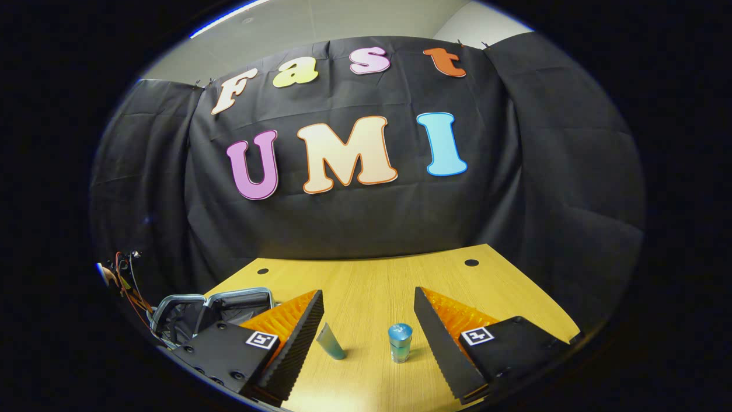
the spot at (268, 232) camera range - 72.3cm
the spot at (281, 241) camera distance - 73.4cm
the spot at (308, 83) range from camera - 64.7cm
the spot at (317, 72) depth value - 63.7cm
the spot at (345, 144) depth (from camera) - 67.7cm
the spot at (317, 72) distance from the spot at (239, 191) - 70.7cm
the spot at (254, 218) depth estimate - 70.8cm
